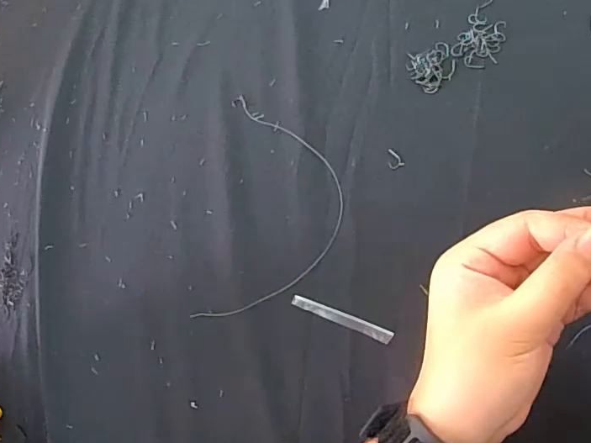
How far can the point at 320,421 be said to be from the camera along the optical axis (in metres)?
0.321

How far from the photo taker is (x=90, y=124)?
503 millimetres

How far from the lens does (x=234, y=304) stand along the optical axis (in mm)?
369

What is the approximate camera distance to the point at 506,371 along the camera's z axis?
7.72 inches

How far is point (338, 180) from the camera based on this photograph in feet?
1.203

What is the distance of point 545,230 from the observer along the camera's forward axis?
0.682 ft

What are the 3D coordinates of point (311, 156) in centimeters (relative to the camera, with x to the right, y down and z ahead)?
(1.1, -4.8, 38.2)

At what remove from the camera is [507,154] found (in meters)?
0.324

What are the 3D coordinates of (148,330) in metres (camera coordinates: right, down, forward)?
(-0.121, 0.084, 0.395)

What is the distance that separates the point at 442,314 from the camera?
0.746 feet

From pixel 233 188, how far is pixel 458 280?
222 millimetres

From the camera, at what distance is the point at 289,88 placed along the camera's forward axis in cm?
41.3

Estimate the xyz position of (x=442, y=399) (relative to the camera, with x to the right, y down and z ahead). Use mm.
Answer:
(62, 80, 214)
